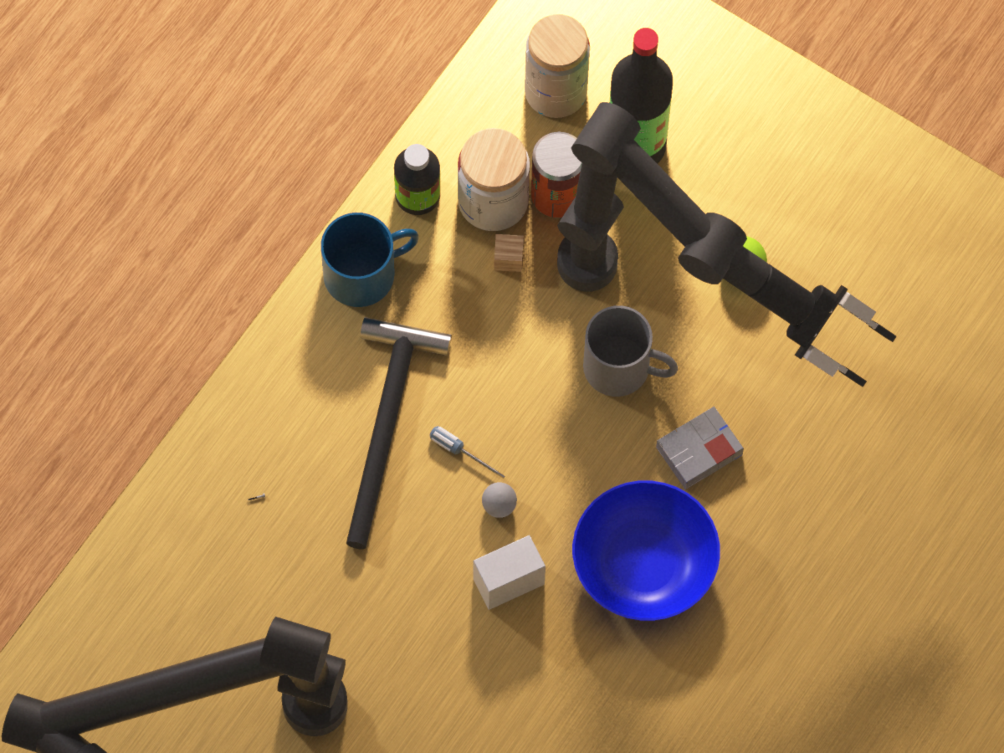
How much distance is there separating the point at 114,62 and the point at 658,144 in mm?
1130

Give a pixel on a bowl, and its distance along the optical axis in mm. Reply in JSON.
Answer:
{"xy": [646, 550], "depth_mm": 4946}

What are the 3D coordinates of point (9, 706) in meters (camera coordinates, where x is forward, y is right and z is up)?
(4.670, -0.565, -0.378)

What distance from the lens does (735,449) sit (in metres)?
4.971

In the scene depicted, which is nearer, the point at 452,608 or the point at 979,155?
the point at 452,608

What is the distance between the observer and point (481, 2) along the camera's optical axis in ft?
19.492

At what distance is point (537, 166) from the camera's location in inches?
196.98

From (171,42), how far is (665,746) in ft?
5.112

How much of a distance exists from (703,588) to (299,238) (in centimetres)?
114.9

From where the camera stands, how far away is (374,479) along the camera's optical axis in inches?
195.04

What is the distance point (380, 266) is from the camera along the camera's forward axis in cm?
507.9

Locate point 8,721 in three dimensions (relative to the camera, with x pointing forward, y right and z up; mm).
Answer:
(4666, -565, -395)

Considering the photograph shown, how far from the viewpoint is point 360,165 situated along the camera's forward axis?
584.5cm

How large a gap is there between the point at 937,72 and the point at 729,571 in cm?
123.2

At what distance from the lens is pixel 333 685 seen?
15.513 ft

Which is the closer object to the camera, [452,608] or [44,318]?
[452,608]

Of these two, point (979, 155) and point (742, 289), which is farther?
point (979, 155)

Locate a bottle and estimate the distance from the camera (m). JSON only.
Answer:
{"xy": [645, 91], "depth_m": 4.941}

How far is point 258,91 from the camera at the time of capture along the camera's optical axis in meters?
5.886
